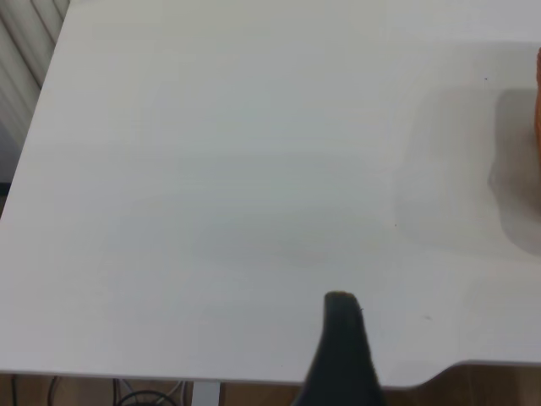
Please report the distance between the lens and the point at (166, 368). (in cm) Roughly 44.9 cm
Is the point at (130, 126) nearer to the camera than the point at (461, 364), or the other way round? The point at (461, 364)
The point at (458, 111) further away than the point at (133, 336)? Reply YES or NO. YES
What's the depth of the point at (64, 113) in this frame? (in cm) Roughly 58.0 cm
please estimate depth for the point at (275, 47)
(in cm) Roughly 62.3 cm
What distance separates the point at (133, 336) from the point at (64, 113)? (in cm) Roughly 27.1 cm
Next, the distance between the point at (275, 47) and the point at (458, 111). (in cm) Roughly 22.5 cm
